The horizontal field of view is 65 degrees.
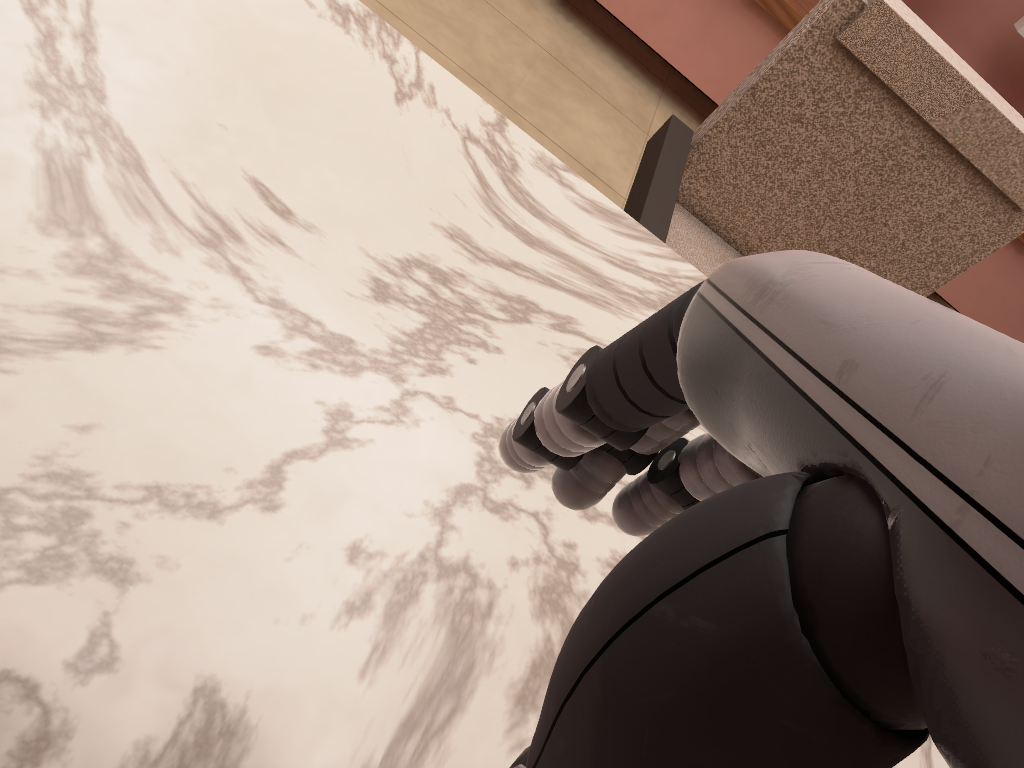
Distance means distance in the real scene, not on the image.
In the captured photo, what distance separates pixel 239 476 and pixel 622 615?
14.45 inches

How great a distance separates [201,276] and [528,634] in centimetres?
29.4

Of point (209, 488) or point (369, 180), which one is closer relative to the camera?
point (209, 488)

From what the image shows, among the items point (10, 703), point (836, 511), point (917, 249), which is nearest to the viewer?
point (836, 511)

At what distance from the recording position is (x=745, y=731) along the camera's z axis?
0.098m

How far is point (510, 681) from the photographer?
1.525ft

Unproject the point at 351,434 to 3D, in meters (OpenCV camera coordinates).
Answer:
(-0.098, 0.031, 0.493)

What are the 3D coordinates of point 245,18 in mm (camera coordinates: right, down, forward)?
(-212, -291, 644)

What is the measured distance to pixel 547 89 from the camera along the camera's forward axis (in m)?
2.548

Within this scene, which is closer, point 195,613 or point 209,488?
point 195,613

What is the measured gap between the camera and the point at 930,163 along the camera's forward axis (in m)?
1.346

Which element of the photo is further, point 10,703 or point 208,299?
point 208,299

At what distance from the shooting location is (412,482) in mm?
500

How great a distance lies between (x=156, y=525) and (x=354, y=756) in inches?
5.88

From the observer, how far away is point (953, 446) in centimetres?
9.0

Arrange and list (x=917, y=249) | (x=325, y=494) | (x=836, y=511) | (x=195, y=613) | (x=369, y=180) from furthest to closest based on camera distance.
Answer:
1. (x=917, y=249)
2. (x=369, y=180)
3. (x=325, y=494)
4. (x=195, y=613)
5. (x=836, y=511)

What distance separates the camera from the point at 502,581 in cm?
49.8

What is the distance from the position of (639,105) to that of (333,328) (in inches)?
101.76

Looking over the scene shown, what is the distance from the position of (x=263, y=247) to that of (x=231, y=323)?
7.0 centimetres

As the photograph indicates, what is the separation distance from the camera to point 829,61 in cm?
128.5

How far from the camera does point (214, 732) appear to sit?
36.7 cm

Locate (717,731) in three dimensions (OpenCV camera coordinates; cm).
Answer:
(2.5, 4.3, 9.9)

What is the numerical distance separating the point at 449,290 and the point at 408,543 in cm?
21.3
